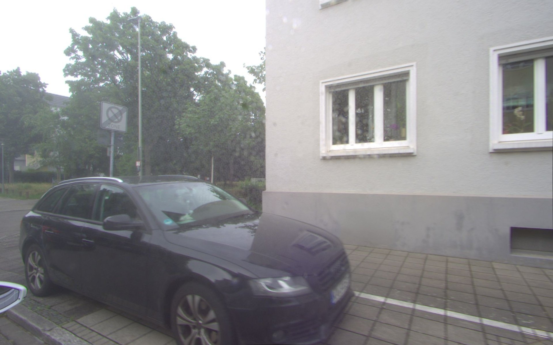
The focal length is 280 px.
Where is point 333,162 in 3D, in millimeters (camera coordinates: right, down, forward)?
(1181, -315, 5894)

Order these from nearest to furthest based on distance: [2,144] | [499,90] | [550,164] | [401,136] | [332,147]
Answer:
1. [550,164]
2. [499,90]
3. [401,136]
4. [332,147]
5. [2,144]

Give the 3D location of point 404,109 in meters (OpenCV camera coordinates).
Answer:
(2.52, -1.29, 5.59)

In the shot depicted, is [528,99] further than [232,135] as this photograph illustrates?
No

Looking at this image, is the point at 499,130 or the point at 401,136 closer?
the point at 499,130

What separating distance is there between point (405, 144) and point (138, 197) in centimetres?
468

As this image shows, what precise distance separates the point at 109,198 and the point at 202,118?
12016 millimetres

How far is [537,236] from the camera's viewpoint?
171 inches

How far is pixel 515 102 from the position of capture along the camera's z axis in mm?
4837

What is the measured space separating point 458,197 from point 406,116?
173 cm

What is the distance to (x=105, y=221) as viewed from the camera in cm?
325

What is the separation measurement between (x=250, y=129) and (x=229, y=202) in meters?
29.6

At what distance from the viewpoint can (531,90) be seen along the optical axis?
474 cm

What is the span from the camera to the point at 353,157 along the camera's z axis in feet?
18.7

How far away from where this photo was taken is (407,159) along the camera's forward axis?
5.20m

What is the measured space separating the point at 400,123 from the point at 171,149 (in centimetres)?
2841

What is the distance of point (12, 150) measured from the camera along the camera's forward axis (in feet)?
92.8

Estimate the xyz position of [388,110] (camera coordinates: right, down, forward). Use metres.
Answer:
(2.34, -1.37, 5.93)

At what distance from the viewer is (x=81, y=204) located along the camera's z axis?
12.4 feet

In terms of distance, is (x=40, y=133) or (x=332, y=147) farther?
(x=40, y=133)

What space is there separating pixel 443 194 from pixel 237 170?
3913 centimetres

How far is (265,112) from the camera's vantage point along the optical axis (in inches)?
264

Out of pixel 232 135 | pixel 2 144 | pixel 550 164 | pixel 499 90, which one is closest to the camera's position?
pixel 550 164
